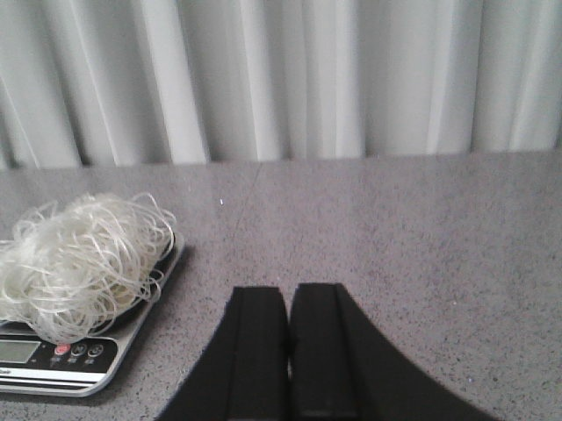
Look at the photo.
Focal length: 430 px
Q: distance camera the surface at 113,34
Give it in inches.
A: Somewhere near 26 in.
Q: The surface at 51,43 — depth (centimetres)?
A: Looks like 69 cm.
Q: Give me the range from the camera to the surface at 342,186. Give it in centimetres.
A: Its depth is about 62 cm.
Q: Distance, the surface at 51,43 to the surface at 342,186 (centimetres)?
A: ~51 cm
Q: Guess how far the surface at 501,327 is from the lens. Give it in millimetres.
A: Depth: 370 mm.
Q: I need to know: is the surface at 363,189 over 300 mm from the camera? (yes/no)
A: Yes.
